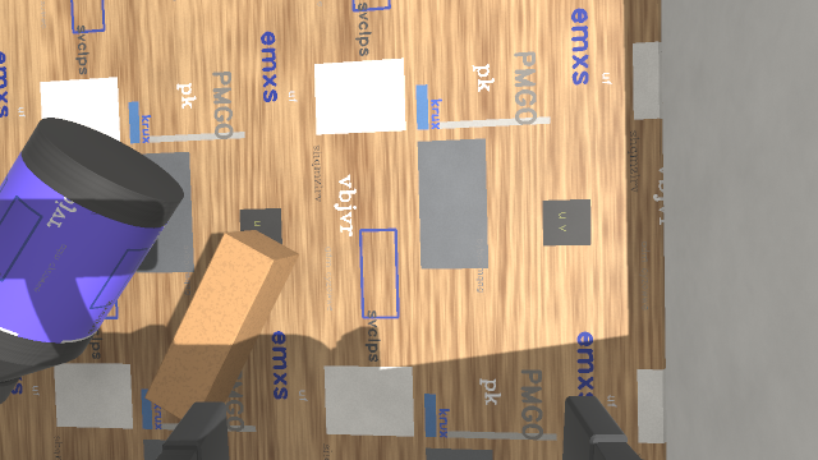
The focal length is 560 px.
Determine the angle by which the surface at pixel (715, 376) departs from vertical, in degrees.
Around 0 degrees.
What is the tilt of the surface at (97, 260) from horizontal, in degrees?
Around 58 degrees.
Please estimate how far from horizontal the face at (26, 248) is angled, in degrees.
Around 13 degrees.
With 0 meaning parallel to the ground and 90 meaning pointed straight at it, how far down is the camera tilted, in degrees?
Around 82 degrees.
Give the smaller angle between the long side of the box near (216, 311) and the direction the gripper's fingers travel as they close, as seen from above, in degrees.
Around 62 degrees.
